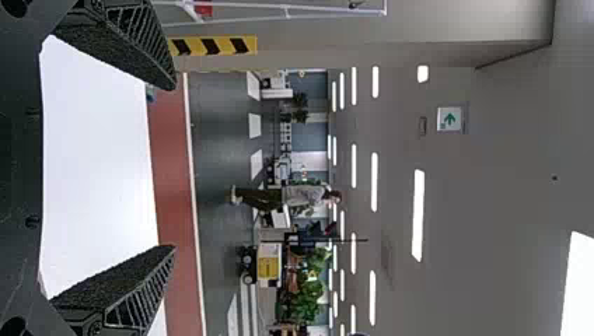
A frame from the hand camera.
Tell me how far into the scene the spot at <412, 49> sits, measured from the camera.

Around 2106 mm.

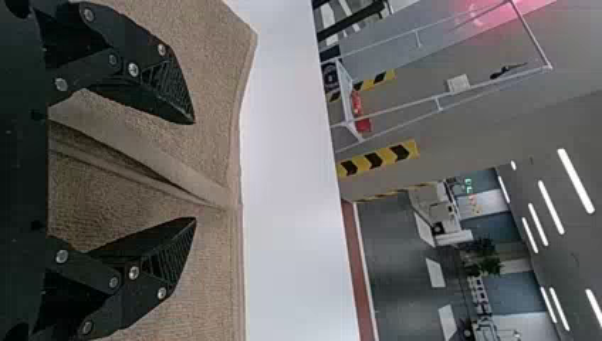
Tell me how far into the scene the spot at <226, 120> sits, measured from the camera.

Around 301 mm.

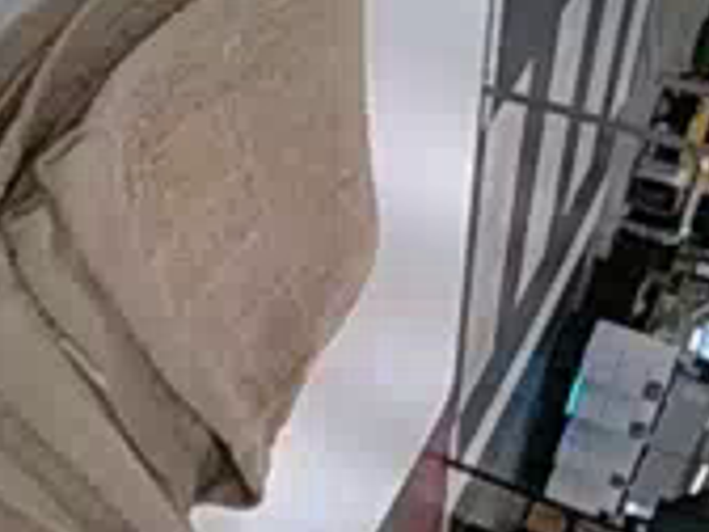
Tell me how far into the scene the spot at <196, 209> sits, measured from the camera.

Around 321 mm.

